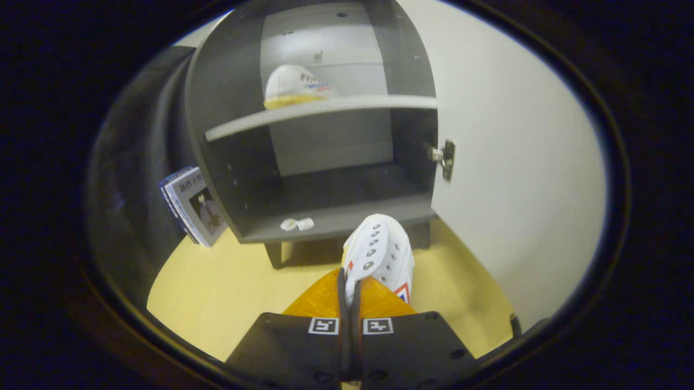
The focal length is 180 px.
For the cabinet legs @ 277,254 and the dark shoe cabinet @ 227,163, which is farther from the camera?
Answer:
The cabinet legs
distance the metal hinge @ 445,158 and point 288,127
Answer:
40.9 centimetres
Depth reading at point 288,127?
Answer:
42.7 centimetres
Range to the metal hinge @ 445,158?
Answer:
20.5 centimetres
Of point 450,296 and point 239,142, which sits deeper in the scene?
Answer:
Point 239,142
